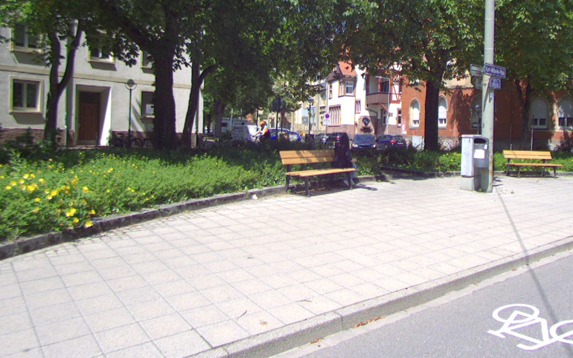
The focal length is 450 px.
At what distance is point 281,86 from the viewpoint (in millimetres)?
50598

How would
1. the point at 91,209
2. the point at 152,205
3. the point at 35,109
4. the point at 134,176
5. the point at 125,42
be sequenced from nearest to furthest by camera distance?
the point at 91,209, the point at 152,205, the point at 134,176, the point at 125,42, the point at 35,109

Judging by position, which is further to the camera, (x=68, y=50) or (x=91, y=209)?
(x=68, y=50)

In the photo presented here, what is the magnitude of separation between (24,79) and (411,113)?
31.7m

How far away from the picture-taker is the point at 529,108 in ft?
102

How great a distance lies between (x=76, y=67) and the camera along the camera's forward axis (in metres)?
25.3

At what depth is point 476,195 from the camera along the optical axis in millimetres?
9683

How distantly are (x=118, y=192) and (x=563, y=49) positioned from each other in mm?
15431

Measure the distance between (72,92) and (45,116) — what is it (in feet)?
14.5

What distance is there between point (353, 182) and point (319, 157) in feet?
4.11

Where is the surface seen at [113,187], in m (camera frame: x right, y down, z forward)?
(-2.30, 0.10, 6.19)

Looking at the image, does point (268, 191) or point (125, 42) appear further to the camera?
point (125, 42)

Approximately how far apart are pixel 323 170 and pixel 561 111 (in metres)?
33.0

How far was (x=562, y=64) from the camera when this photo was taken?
49.1 feet

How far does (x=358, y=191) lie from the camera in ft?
30.7

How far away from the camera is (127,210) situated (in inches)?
242

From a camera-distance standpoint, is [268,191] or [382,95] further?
[382,95]

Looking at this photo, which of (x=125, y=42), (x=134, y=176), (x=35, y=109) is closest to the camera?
(x=134, y=176)

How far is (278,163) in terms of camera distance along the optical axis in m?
9.70

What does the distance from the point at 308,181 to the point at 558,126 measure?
3288cm

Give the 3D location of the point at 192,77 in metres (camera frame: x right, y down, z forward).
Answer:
(-5.27, -5.51, 25.23)

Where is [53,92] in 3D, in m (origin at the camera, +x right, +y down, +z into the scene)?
(-10.76, -3.88, 21.23)

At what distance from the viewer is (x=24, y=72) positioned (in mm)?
23549
